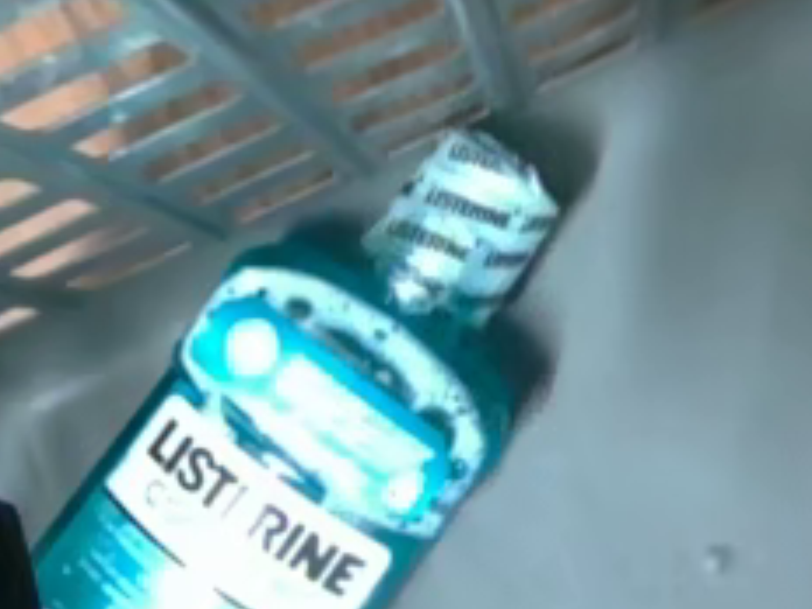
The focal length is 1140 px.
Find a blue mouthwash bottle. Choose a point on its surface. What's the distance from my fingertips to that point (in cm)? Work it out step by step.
Where the fingertips would meet: at (552, 569), depth ~ 9.5 cm
Blue mouthwash bottle: at (243, 533), depth ~ 23.1 cm
Forward = object depth - fingertip depth = 23.1 - 9.5 = 13.6 cm
Right of the fingertips ~ -6.4 cm
Down from the fingertips ~ 4.1 cm
Total distance = sqrt(forward**2 + right**2 + down**2) = sqrt(13.6**2 + (-6.4)**2 + 4.1**2) = 15.6 cm
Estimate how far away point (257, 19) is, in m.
0.160
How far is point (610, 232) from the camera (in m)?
0.271
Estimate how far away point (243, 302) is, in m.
0.237
